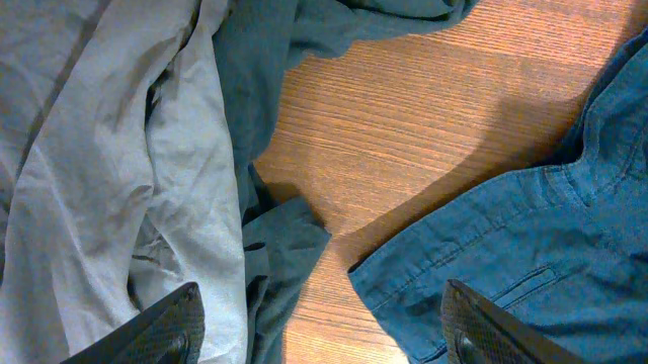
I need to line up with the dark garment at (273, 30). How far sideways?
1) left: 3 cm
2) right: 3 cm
1)
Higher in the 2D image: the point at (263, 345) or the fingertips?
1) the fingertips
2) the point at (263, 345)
1)
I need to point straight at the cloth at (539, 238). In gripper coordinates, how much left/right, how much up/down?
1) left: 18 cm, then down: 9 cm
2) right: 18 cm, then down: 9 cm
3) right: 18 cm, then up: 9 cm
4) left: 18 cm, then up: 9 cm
2)
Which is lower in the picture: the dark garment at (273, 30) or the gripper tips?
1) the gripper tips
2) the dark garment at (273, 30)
1)
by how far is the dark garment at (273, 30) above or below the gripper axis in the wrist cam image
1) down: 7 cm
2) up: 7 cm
2)
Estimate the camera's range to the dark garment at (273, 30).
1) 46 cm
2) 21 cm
2)
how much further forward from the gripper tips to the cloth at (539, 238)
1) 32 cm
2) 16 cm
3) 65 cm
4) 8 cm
2)
